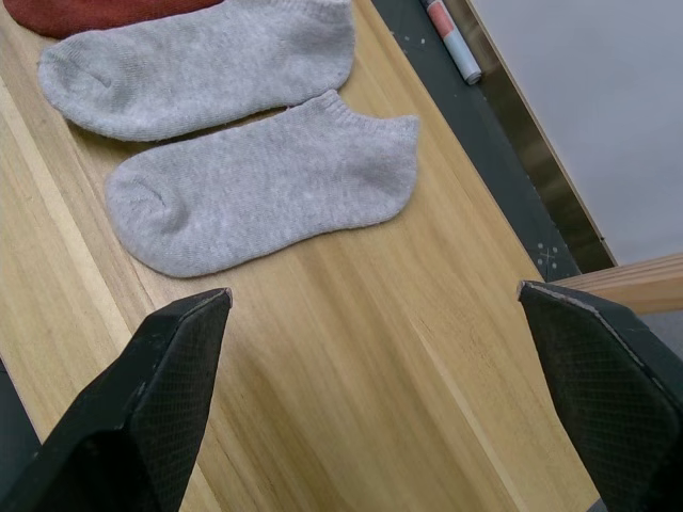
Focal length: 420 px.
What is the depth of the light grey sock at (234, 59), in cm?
22.0
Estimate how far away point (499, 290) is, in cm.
23.7
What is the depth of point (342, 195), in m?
0.222
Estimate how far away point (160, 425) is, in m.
0.065
